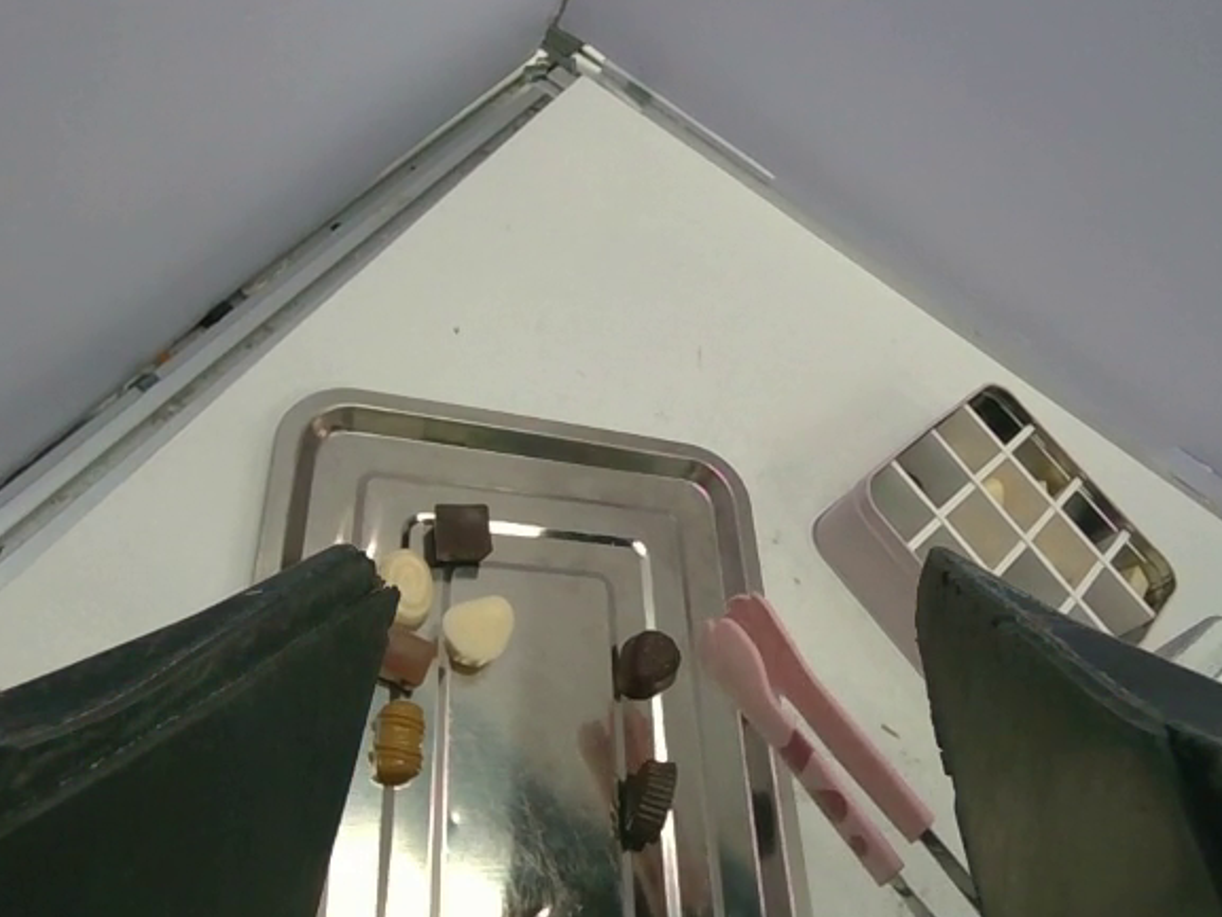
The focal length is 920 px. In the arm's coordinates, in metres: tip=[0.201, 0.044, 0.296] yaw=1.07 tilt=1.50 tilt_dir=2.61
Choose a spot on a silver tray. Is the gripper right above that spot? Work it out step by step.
Silver tray: pixel (481, 865)
Spot straight below the gripper: (366, 874)
Error right in the image ≈ 0.047 m
Error up in the image ≈ 0.008 m
Image right, in the arm's axes = (cos(yaw), sin(yaw)) = (cos(1.07), sin(1.07)) = (0.480, 0.877)
Image up, in the arm's axes = (-sin(yaw), cos(yaw)) = (-0.877, 0.480)
Move = error right × image right + error up × image up = 0.047 × (0.480, 0.877) + 0.008 × (-0.877, 0.480) = (0.016, 0.045) m
New position = tip + move = (0.201, 0.044) + (0.016, 0.045) = (0.217, 0.089) m
Length of the move = √(0.016² + 0.045²) = 0.048 m
Lined up (within 0.02 m)? 0.048 ≥ 0.02, so no
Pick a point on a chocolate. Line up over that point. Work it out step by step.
Chocolate: pixel (649, 659)
Spot straight below the gripper: (366, 874)
Error right in the image ≈ 0.115 m
Error up in the image ≈ 0.107 m
Image right, in the arm's axes = (cos(yaw), sin(yaw)) = (cos(1.07), sin(1.07)) = (0.480, 0.877)
Image up, in the arm's axes = (-sin(yaw), cos(yaw)) = (-0.877, 0.480)
Move = error right × image right + error up × image up = 0.115 × (0.480, 0.877) + 0.107 × (-0.877, 0.480) = (-0.039, 0.152) m
New position = tip + move = (0.201, 0.044) + (-0.039, 0.152) = (0.162, 0.196) m
Length of the move = √((-0.039)² + 0.152²) = 0.157 m
Lined up before moving (within 0.02 m)? 0.157 ≥ 0.02, so no
